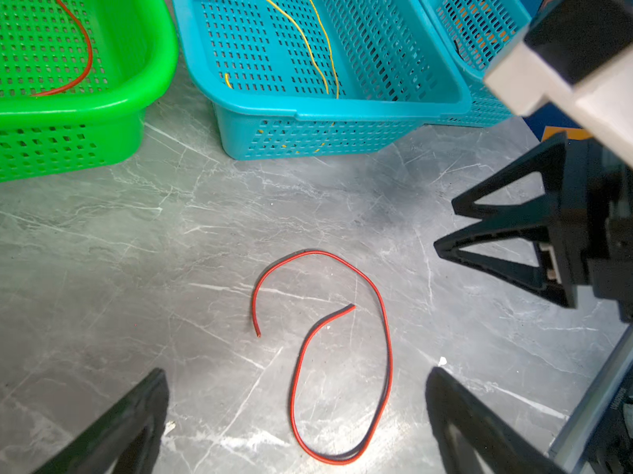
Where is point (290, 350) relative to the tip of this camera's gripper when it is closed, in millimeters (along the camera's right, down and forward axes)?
(-16, 38, 124)

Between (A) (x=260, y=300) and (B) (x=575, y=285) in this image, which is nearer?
(B) (x=575, y=285)

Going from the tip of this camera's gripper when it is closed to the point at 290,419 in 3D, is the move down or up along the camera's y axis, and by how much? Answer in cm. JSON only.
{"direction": "down", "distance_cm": 8.1}

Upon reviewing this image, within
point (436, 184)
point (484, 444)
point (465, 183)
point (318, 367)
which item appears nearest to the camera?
point (484, 444)

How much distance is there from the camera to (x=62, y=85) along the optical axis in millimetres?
215

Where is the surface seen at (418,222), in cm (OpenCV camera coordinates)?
(12.2, -1.6, 32.9)

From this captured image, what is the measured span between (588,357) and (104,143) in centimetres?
56.4

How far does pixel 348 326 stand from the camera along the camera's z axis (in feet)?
0.81

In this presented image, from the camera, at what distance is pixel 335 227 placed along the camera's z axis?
0.916ft

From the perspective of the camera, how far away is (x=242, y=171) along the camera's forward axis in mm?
259

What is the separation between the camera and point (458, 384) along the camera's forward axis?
88 millimetres

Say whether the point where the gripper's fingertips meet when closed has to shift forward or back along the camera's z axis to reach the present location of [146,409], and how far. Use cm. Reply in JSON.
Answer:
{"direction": "back", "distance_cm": 2.1}

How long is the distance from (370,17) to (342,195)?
0.749 feet

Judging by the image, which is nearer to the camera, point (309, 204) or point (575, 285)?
point (575, 285)

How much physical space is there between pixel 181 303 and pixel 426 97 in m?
0.31

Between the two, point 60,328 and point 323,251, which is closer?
point 60,328

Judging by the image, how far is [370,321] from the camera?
0.847ft

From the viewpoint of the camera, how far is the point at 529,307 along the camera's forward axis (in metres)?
0.35

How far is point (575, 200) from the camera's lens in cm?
14.7

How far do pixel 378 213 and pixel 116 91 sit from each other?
0.25m

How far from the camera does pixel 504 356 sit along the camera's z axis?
0.31 metres

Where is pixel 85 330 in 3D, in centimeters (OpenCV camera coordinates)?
(-15.7, 6.0, 17.1)

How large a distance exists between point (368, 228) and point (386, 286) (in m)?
0.06

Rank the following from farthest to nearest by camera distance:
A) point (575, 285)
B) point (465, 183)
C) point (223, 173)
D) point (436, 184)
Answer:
point (465, 183) → point (436, 184) → point (223, 173) → point (575, 285)

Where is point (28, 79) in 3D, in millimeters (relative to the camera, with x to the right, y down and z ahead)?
(-243, -125, 207)

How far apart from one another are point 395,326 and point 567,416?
0.751ft

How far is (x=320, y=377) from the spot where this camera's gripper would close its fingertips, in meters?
0.14
